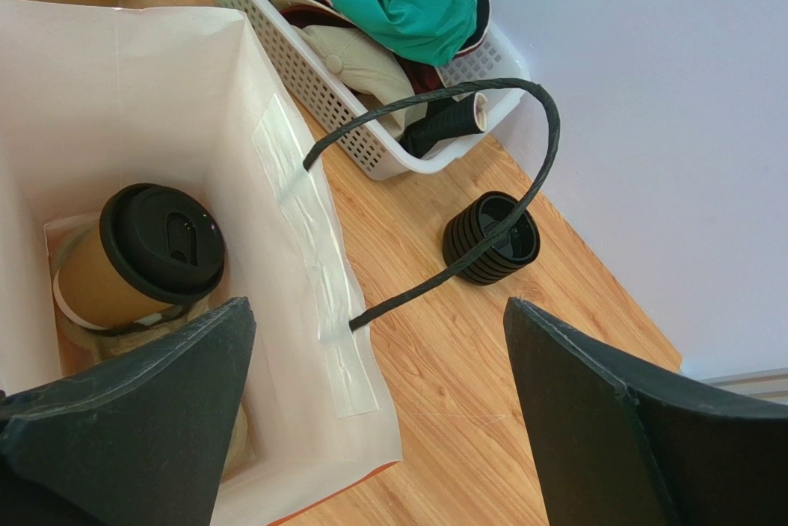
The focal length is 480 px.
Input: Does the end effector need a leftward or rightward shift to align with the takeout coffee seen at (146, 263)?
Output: left
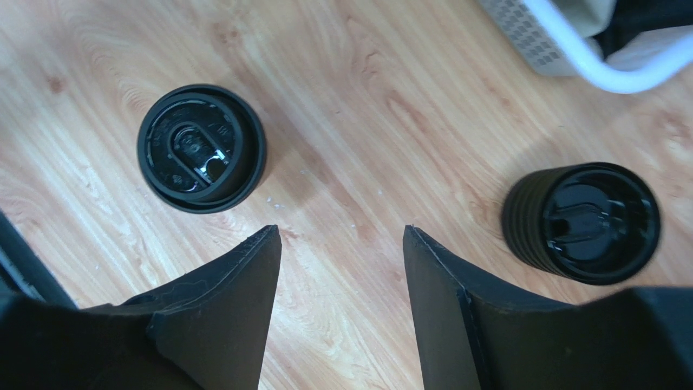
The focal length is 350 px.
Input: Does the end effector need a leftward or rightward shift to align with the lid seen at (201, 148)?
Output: left
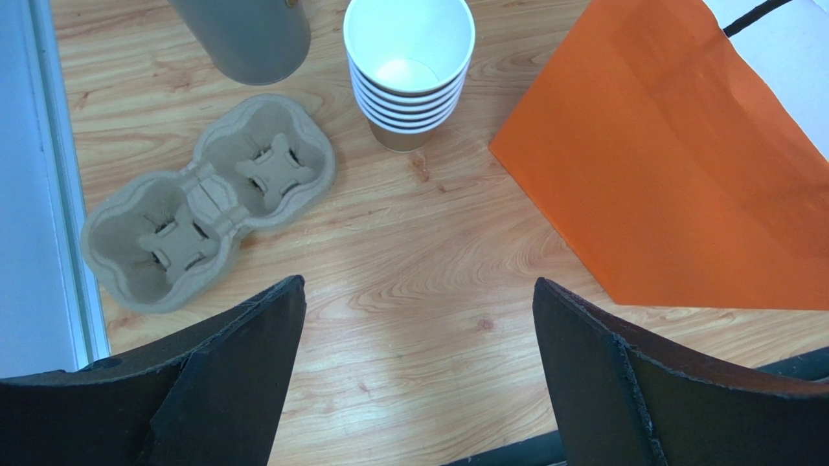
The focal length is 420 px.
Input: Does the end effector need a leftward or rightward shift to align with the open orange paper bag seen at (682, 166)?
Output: right
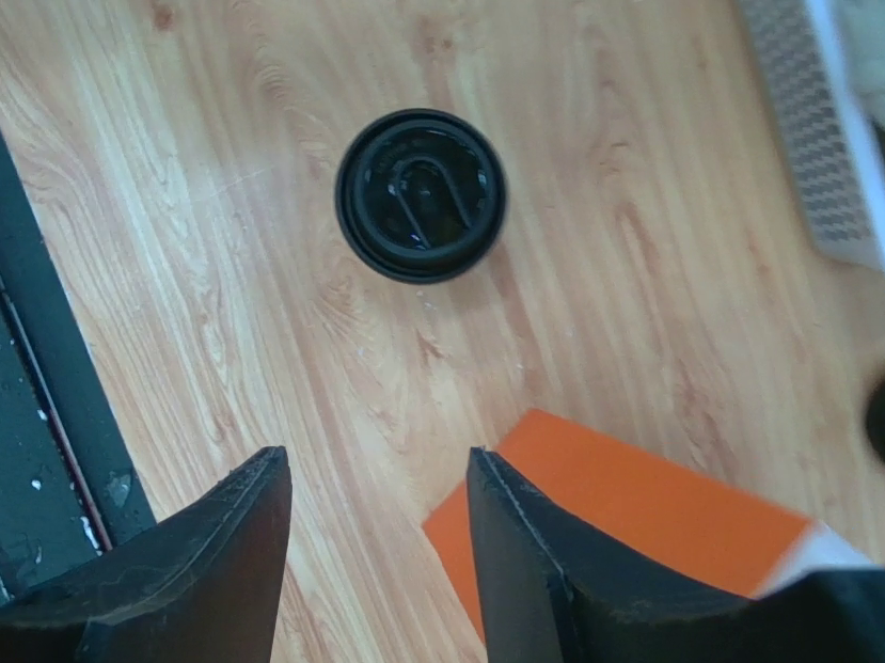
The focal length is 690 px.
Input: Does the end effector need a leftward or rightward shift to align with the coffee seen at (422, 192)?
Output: right
